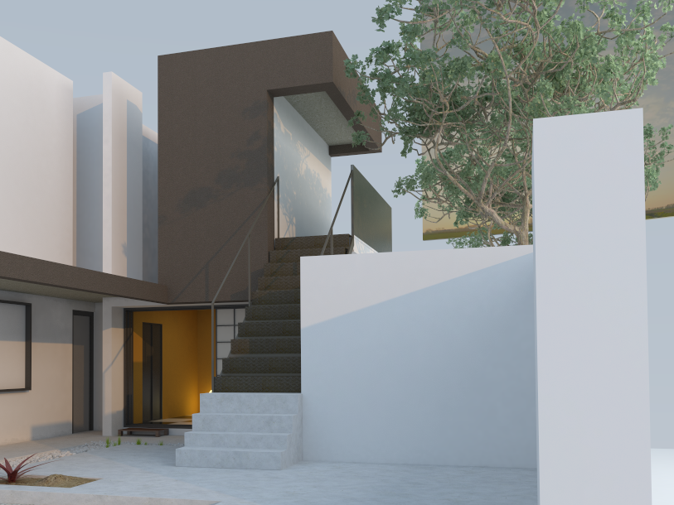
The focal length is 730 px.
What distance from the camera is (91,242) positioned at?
12554 millimetres

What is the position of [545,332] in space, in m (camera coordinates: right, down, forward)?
(0.99, 0.38, 3.52)

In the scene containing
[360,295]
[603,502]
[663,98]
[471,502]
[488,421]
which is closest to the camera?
[603,502]

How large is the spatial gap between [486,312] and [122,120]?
736cm

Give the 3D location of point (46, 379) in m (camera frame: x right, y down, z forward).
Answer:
(-4.46, 1.94, 10.92)

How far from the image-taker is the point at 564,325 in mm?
3504

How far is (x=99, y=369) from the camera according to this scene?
40.0ft

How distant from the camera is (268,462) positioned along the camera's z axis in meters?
7.11

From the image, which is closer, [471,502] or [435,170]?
[471,502]

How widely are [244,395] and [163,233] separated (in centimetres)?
392

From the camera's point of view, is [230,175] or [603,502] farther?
[230,175]

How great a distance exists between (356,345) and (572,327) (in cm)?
448

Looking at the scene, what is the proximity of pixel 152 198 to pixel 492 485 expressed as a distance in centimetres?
1030

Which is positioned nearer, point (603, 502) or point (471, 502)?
point (603, 502)

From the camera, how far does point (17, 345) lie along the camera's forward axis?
1032 cm

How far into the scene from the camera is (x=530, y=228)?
21282 mm

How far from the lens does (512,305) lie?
750 centimetres

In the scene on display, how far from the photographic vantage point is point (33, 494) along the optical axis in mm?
5886

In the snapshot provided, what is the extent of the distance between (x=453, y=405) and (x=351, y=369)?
3.73 ft

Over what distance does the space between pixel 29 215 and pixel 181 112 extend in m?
2.76

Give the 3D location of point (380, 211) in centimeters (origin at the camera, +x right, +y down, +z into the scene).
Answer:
(75, -69, 1286)

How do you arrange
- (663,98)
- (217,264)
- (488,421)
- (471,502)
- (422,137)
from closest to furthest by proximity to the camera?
(471,502), (488,421), (422,137), (217,264), (663,98)

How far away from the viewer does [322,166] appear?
13.7 metres
